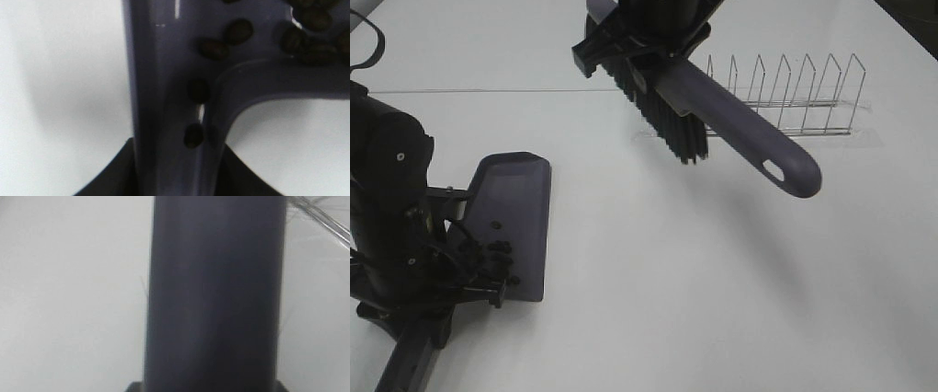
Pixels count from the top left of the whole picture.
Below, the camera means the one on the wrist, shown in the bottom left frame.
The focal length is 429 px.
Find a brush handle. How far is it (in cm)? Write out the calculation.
Pixel: (215, 282)
Edges: (148, 311), (278, 320)
Apparent size = √((278 - 148)² + (320 - 311)²) = 130 px
Physical size ≈ 2.9 cm
Distance from the camera = focal length · physical size / apparent size = 429 · 2.9 / 130 = 9.6 cm
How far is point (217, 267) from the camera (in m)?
0.091
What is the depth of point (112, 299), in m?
0.308
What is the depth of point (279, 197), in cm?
9.6
